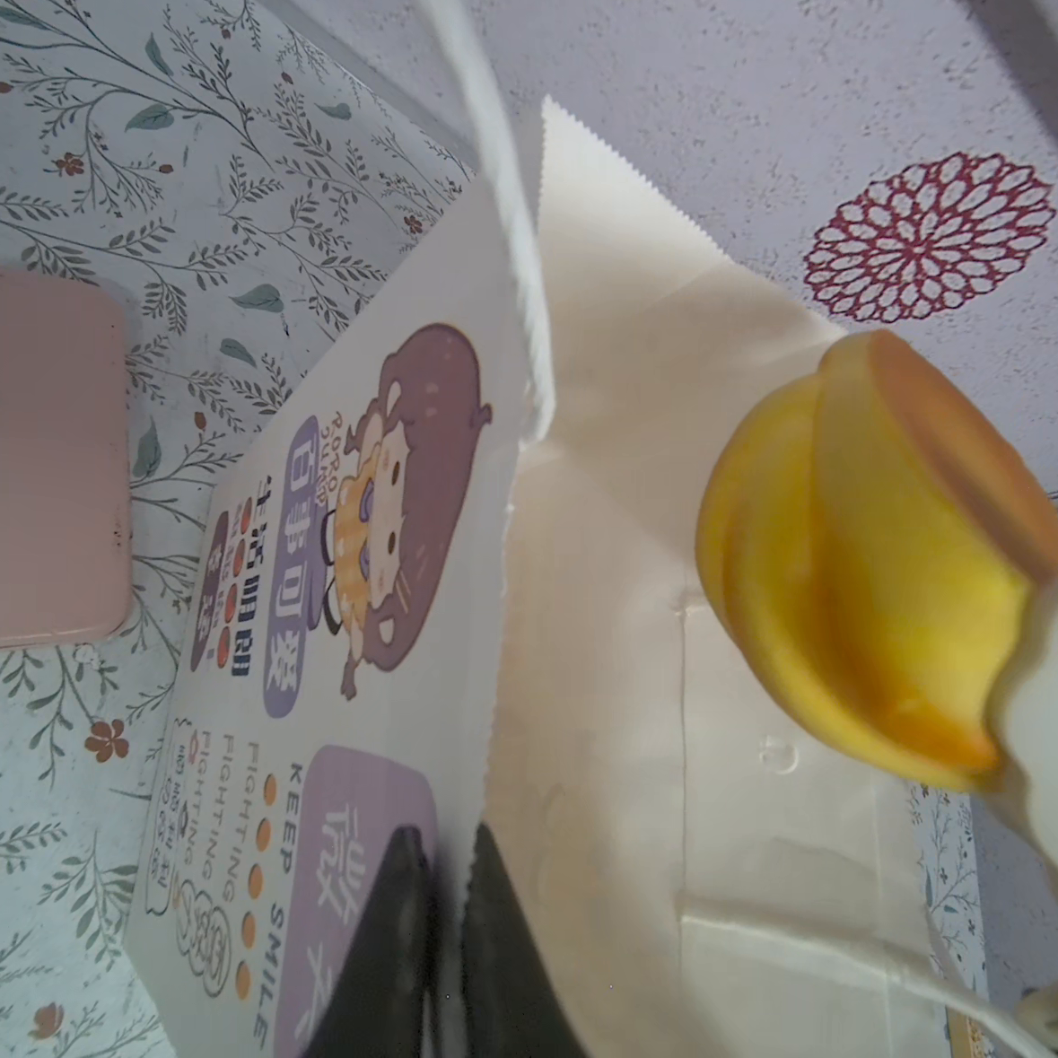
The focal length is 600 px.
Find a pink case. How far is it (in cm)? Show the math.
Location: (39, 510)
Edge pixels: (36, 275), (36, 644)
Span in the image = 644 - 275 = 369 px
Actual span: about 16.2 cm
Distance from the camera = focal length * actual span / span in the image = 600 * 16.2 / 369 = 26.3 cm
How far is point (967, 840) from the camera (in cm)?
67.5
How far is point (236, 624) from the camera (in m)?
0.206
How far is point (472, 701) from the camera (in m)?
0.085
